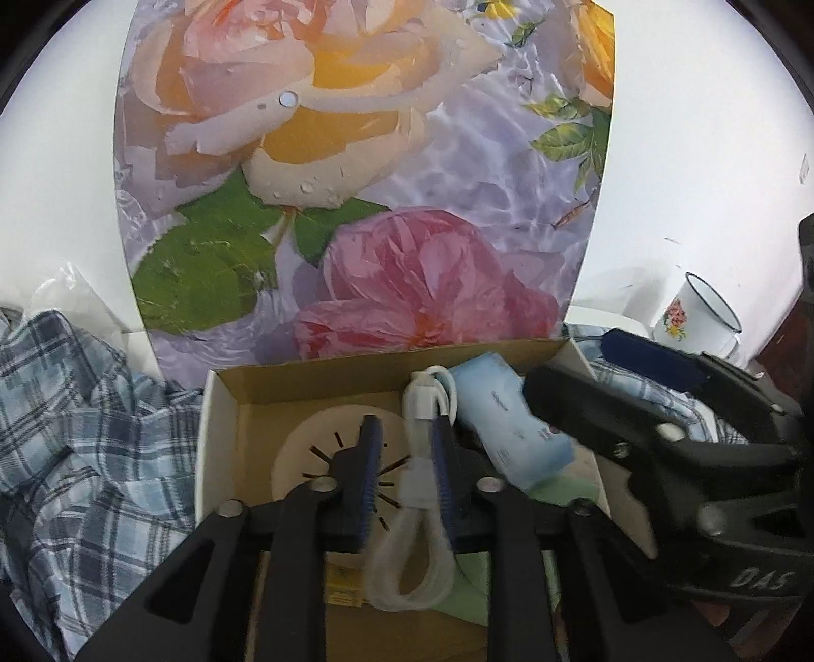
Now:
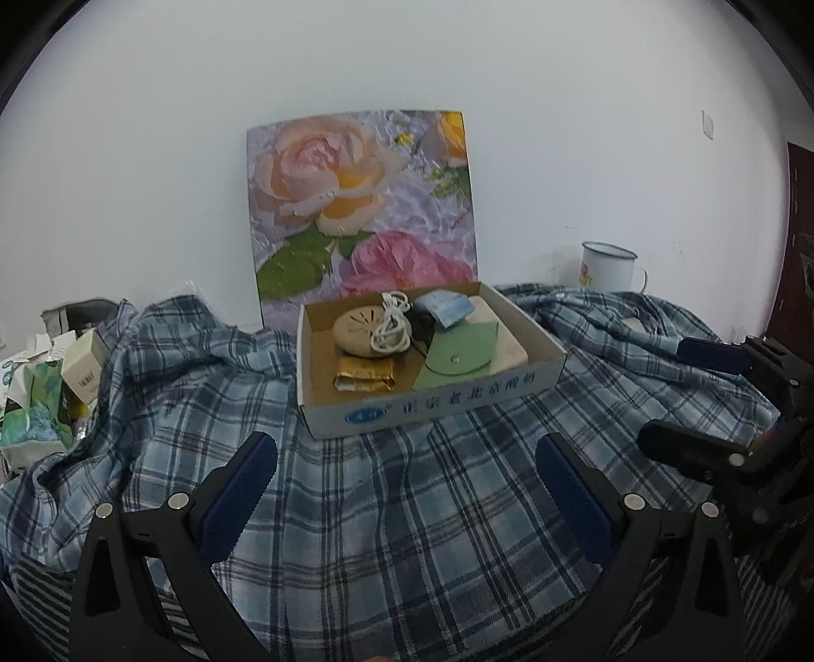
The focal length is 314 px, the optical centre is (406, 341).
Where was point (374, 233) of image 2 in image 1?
[386, 211]
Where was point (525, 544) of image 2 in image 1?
out of view
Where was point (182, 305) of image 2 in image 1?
[44, 331]
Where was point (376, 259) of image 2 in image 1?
[381, 270]
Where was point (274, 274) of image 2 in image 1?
[162, 285]
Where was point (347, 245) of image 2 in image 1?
[315, 231]
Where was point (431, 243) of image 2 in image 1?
[507, 251]
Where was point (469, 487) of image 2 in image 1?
out of view
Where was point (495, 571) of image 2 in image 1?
out of view
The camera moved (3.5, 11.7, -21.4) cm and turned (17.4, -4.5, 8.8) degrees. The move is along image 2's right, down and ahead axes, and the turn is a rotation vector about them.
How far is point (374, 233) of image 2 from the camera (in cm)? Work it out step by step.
In image 1: (386, 211)
Lens distortion: too large to triangulate
Estimated depth: about 37.3 cm
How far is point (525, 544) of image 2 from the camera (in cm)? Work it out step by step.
In image 1: out of view, so can't triangulate
Estimated depth: about 15.2 cm
